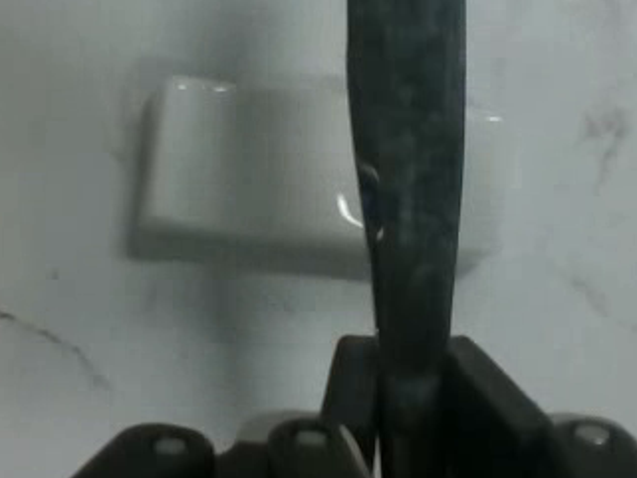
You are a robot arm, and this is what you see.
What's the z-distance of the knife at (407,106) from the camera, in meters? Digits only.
0.175
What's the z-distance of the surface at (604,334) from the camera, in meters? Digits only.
0.257
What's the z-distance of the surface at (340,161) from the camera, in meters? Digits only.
0.238
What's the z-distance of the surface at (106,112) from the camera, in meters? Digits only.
0.246
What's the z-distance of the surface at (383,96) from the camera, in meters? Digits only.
0.175
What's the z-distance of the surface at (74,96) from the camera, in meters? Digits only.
0.245
